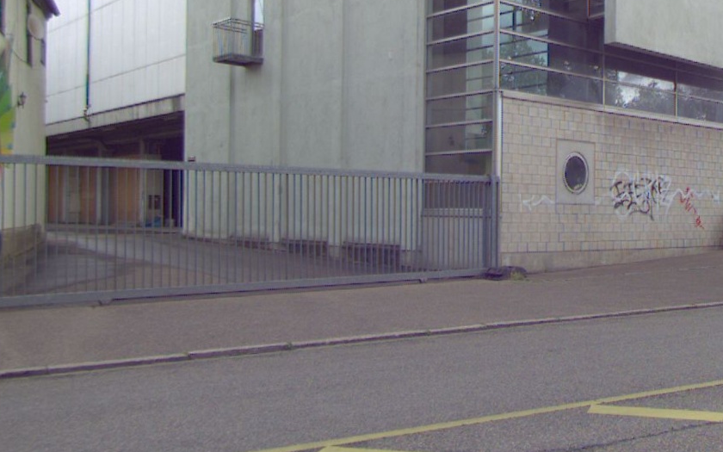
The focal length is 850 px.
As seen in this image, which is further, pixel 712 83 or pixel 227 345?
pixel 712 83

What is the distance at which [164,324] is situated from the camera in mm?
10444

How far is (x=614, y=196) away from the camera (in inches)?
774

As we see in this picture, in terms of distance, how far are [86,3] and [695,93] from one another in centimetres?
2928

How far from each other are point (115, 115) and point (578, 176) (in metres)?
24.8

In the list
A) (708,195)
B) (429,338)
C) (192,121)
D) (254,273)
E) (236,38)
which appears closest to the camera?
(429,338)

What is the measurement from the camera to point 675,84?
21.0 meters

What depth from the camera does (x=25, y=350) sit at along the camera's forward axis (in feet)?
29.9

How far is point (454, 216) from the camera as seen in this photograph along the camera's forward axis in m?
18.2

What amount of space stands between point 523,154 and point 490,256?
2.40m

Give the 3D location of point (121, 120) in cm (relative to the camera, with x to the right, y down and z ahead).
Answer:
(-1057, -463, 4039)

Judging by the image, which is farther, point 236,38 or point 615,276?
point 236,38

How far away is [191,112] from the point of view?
2822 centimetres

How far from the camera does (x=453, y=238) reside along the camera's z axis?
717 inches

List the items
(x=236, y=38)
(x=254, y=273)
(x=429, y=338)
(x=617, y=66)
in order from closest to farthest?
(x=429, y=338), (x=254, y=273), (x=617, y=66), (x=236, y=38)

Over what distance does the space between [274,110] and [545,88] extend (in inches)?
337

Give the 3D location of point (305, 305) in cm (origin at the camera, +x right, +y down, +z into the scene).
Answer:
(-73, 106, 1211)

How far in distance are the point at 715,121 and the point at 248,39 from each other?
543 inches

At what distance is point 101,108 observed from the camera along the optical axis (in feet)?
128

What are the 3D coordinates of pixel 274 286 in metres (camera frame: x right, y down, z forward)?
(-1.38, 0.94, 14.41)

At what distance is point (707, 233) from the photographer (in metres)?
22.1

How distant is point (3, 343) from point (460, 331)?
4.77 m
